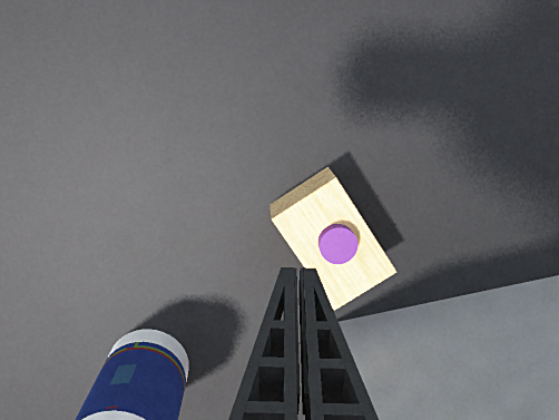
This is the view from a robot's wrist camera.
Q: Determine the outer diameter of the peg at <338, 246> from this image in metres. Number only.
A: 0.019
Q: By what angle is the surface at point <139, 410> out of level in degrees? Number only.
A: 90
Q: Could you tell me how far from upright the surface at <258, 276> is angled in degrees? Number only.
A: 90
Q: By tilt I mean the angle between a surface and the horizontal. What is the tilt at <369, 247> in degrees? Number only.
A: 0
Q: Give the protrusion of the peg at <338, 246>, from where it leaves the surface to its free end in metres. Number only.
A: 0.007
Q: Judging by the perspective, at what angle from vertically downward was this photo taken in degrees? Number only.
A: 15
